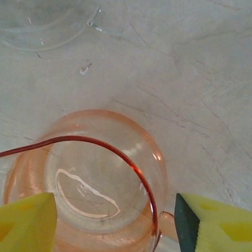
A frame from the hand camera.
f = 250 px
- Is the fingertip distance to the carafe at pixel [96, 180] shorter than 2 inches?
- no
